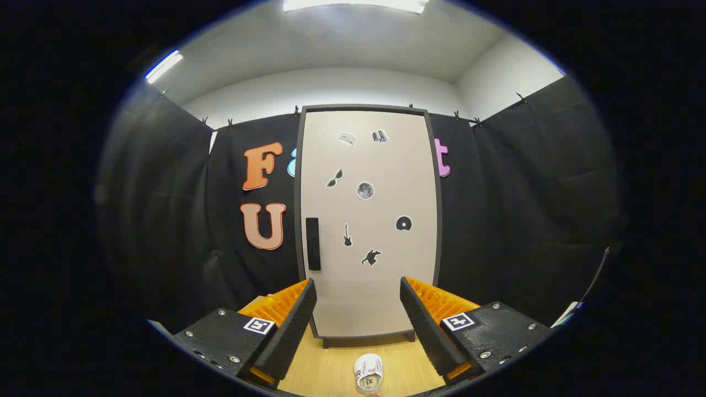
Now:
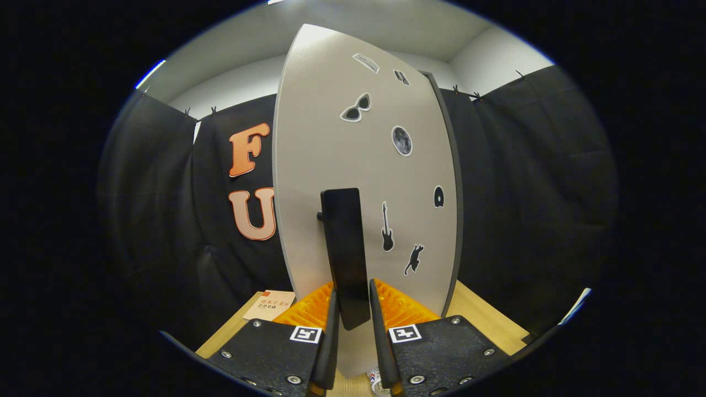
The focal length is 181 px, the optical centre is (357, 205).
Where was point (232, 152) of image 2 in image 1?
[246, 167]
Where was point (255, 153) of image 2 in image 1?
[268, 170]
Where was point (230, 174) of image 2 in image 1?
[244, 187]
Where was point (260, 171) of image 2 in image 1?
[272, 188]
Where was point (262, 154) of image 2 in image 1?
[274, 172]
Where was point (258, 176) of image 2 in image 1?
[270, 191]
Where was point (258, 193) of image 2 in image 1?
[269, 207]
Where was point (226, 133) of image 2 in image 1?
[241, 147]
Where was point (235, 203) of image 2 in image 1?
[246, 214]
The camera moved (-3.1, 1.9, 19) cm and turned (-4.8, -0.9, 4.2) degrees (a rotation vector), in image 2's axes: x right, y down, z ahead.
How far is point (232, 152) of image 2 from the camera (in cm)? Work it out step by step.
Same point in image 1: (246, 167)
Lens distortion: too large to triangulate
Depth by eye ≈ 77.8 cm
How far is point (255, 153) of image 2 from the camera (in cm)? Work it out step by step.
Same point in image 1: (268, 170)
Lens distortion: too large to triangulate
Depth by eye ≈ 77.4 cm
